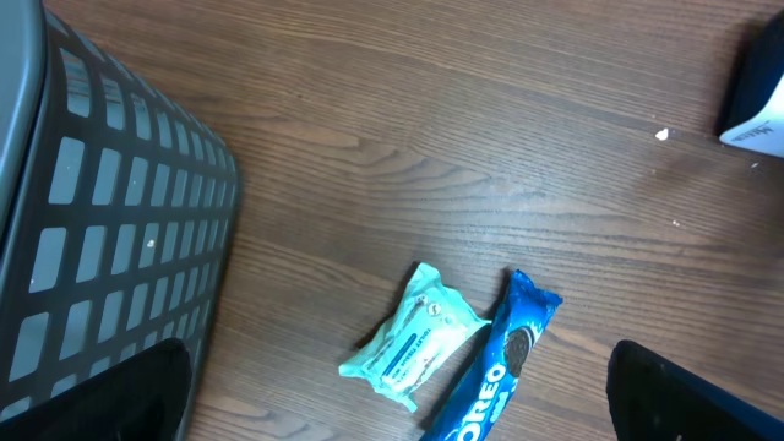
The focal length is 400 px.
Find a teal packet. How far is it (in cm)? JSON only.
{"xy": [434, 322], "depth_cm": 35.7}
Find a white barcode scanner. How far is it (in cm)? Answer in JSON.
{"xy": [752, 128], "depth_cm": 32.9}
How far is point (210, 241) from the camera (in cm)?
32.1
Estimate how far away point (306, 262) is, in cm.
39.4
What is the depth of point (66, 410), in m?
0.06
